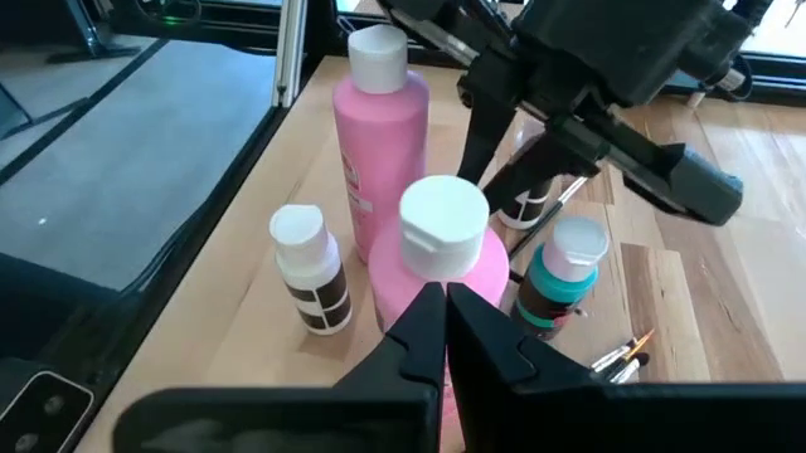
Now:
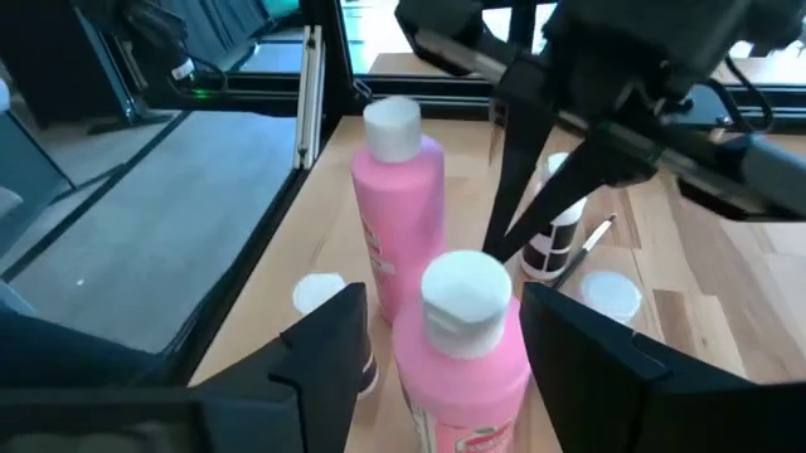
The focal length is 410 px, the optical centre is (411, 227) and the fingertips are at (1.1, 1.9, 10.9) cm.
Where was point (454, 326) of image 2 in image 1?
[431, 246]
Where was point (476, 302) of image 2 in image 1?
[455, 224]
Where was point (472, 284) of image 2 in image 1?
[450, 206]
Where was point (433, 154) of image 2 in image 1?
[418, 88]
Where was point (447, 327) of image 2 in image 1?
[425, 247]
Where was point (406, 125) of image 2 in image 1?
[391, 55]
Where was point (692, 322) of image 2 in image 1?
[653, 275]
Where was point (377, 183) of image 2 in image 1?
[359, 113]
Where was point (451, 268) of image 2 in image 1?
[431, 189]
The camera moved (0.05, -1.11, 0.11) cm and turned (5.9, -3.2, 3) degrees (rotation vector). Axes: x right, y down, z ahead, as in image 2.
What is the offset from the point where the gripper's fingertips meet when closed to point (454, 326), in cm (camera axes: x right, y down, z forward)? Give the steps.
In image 1: (431, 246)
Lens distortion: small
With the camera's turn undone = (431, 246) rotated by (-5.9, 3.2, -3) degrees = (456, 287)
Parallax in y = 287 - 326 = -39 px
Pixels from centre = 287 - 227 = 60 px
Depth = (focal length × move down - pixels from centre × move ahead) / parallax = (410 × (-1.11) - 60 × 0.11) / (-39) = (-455.1 - 6.6) / (-39) = -461.7 / (-39) = 11.8 cm
Right of the camera = (x - centre x) × depth / focal length = (454 - 411) × 11.8 / 410 = 1.2 cm
Down from the camera = (y - centre y) × depth / focal length = (326 - 227) × 11.8 / 410 = 2.8 cm
Offset = (right, down, depth) - fingertips = (1.2, 2.8, 11.8) - (1.1, 1.9, 10.9) = (0.1, 0.9, 0.9) cm
Between the fingers? maybe
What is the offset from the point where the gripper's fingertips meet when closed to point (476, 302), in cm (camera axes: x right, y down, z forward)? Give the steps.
In image 1: (455, 224)
Lens distortion: small
With the camera's turn undone = (455, 224) rotated by (-5.9, 3.2, -3) degrees = (479, 264)
Parallax in y = 264 - 302 = -38 px
Pixels from centre = 264 - 227 = 37 px
Depth = (focal length × move down - pixels from centre × move ahead) / parallax = (410 × (-1.11) - 37 × 0.11) / (-38) = (-455.1 - 4.07) / (-38) = -459.17 / (-38) = 12.1 cm
Right of the camera = (x - centre x) × depth / focal length = (476 - 411) × 12.1 / 410 = 1.9 cm
Down from the camera = (y - centre y) × depth / focal length = (302 - 227) × 12.1 / 410 = 2.2 cm
Offset = (right, down, depth) - fingertips = (1.9, 2.2, 12.1) - (1.1, 1.9, 10.9) = (0.8, 0.3, 1.2) cm
Between the fingers? maybe
